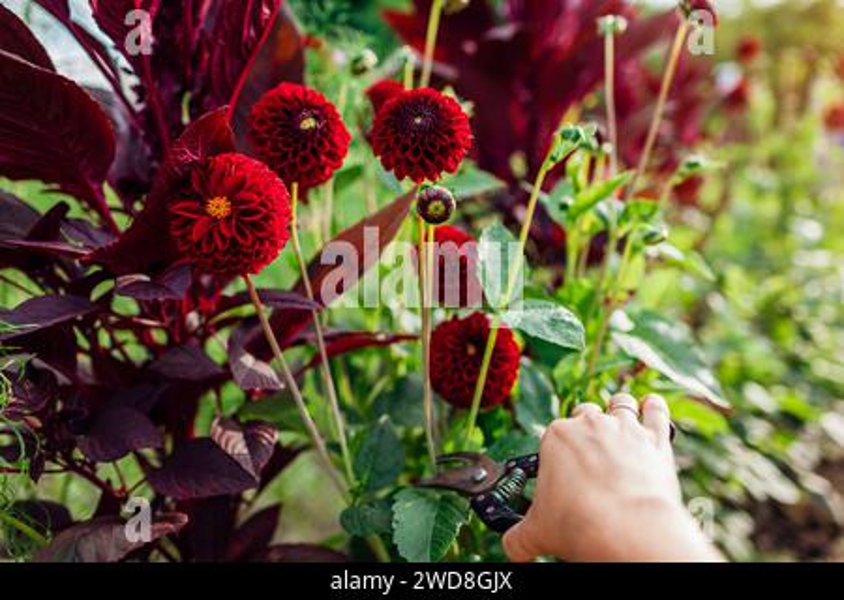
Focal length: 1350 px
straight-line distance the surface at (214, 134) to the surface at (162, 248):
0.086 m
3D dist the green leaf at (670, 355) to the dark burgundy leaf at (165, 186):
0.386 m
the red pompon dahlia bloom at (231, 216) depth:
0.730 m
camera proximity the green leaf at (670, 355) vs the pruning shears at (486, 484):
the pruning shears
